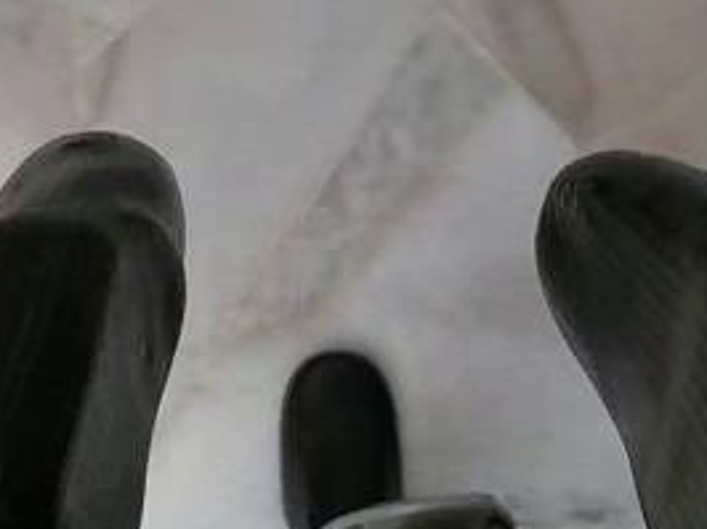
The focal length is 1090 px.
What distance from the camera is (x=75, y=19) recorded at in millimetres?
660

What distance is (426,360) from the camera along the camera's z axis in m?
0.673

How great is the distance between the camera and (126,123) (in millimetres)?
662

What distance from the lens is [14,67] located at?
65.8 centimetres

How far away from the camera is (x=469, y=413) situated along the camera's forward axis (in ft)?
2.213

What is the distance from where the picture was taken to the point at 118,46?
26.05 inches

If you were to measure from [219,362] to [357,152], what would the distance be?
15.6cm

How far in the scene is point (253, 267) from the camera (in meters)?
0.668

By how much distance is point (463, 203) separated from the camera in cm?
67.4

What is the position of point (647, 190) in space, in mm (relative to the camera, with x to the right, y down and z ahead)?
(24, -6, 89)

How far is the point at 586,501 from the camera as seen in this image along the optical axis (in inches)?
26.69

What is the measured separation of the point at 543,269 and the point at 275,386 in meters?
0.570

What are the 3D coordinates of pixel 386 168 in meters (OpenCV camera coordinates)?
(0.020, -0.061, 0.671)

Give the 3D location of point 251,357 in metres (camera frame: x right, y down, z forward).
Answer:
(-0.064, 0.056, 0.668)

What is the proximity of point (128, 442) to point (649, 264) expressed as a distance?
0.040m
